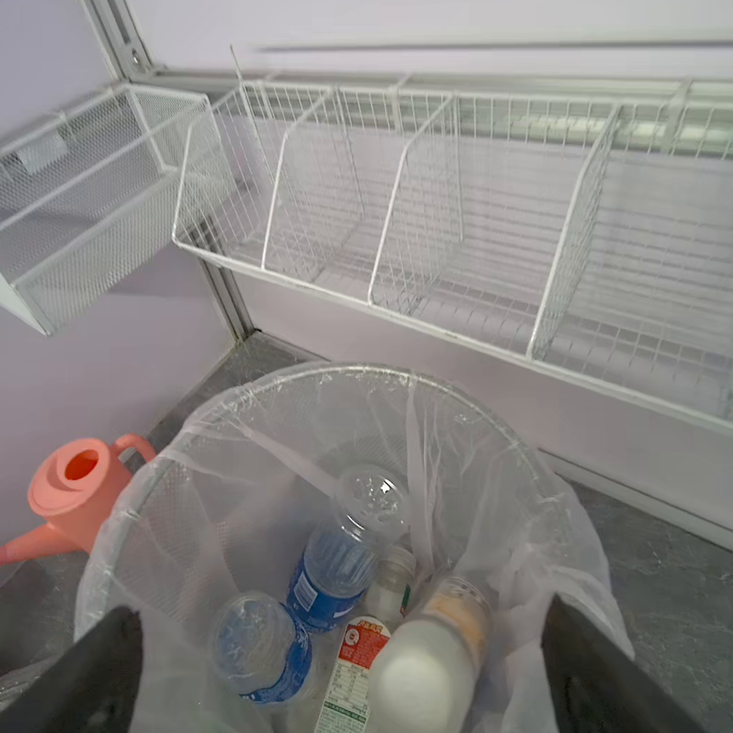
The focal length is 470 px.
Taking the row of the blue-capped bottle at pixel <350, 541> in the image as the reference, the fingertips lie below it.
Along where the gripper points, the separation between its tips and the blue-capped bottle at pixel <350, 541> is 248 mm.
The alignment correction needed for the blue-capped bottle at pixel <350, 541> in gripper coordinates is 9 mm right and 227 mm down.
